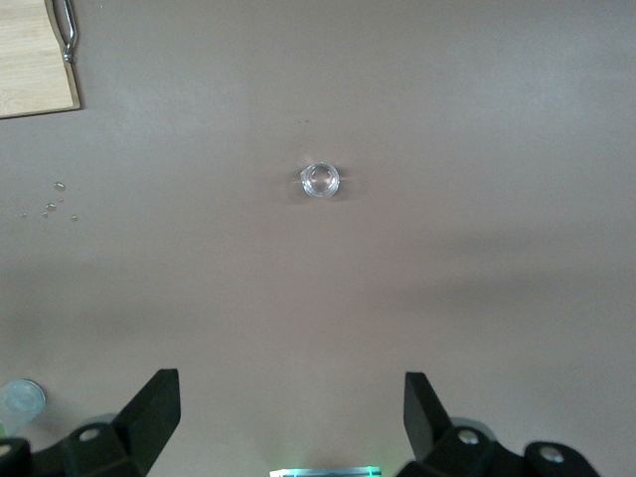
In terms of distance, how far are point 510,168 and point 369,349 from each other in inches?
13.73

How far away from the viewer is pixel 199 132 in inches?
21.55

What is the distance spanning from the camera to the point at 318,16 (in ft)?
1.68

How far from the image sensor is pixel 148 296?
604mm

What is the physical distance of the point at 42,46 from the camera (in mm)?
509

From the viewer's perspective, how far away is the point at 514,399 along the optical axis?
639mm

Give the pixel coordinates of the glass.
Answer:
(320, 179)

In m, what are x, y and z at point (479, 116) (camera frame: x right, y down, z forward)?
(0.225, -0.174, 0.540)

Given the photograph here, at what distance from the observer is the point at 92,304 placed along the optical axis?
60.7cm

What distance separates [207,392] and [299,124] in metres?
0.46

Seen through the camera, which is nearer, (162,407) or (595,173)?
(162,407)

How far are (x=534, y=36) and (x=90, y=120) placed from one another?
0.63m

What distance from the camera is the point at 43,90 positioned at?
521mm

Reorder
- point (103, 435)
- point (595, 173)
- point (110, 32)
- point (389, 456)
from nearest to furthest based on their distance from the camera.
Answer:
1. point (103, 435)
2. point (110, 32)
3. point (595, 173)
4. point (389, 456)

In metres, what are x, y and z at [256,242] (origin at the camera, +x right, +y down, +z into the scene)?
(-0.096, 0.004, 0.583)

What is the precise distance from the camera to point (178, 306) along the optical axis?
60.7cm

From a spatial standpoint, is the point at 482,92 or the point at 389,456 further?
the point at 389,456

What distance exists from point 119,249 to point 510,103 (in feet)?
2.01
